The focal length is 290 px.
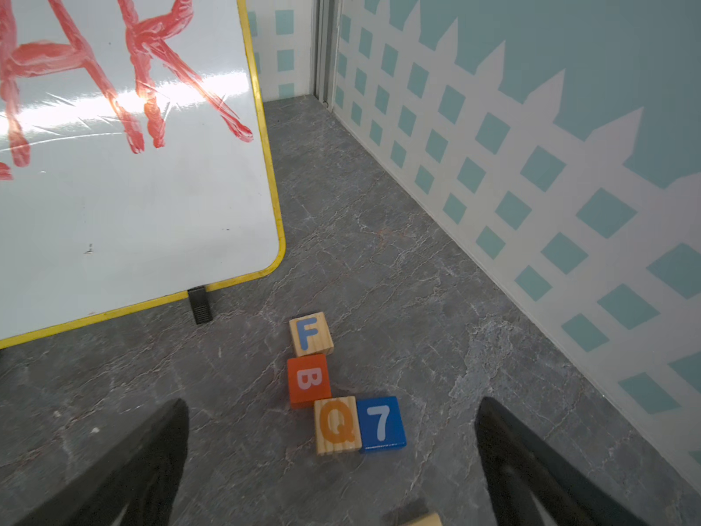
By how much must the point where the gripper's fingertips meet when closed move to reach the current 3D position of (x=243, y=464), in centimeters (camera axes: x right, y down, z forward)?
(-6.6, 7.6, 9.7)

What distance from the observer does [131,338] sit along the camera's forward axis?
228 millimetres

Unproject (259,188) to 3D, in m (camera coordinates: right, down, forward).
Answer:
(-0.078, -0.060, 0.244)

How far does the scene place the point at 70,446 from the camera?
0.600 feet

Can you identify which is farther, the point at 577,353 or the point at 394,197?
the point at 394,197

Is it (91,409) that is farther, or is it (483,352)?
(483,352)

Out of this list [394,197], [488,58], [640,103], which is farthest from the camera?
[394,197]

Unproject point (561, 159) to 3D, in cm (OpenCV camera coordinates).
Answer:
(18.1, -8.4, 26.3)

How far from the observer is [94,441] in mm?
187

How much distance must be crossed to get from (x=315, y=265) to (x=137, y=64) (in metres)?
0.202

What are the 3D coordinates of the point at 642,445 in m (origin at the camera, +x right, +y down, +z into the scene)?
(0.230, 0.134, 0.252)

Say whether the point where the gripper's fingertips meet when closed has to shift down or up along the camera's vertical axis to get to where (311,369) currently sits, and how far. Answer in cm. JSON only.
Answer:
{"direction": "down", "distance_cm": 2.6}

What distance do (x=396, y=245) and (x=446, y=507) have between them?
0.214 meters

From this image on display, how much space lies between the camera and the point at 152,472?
0.073 meters

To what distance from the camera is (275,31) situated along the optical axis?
0.449m

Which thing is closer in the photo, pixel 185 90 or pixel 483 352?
pixel 185 90

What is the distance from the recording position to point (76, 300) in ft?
0.678

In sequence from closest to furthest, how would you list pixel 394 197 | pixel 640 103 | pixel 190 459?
pixel 190 459 → pixel 640 103 → pixel 394 197

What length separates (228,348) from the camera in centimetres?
23.6

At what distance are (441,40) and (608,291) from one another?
28.1cm

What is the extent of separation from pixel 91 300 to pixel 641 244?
0.420 m

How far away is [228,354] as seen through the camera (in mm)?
234

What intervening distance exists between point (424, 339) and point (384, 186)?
0.204 m

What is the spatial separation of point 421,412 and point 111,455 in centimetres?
21.1

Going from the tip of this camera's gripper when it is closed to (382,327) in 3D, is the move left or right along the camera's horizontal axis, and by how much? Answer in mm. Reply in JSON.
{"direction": "right", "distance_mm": 33}

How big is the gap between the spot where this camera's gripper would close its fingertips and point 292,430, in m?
0.135

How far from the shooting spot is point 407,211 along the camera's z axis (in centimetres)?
37.1
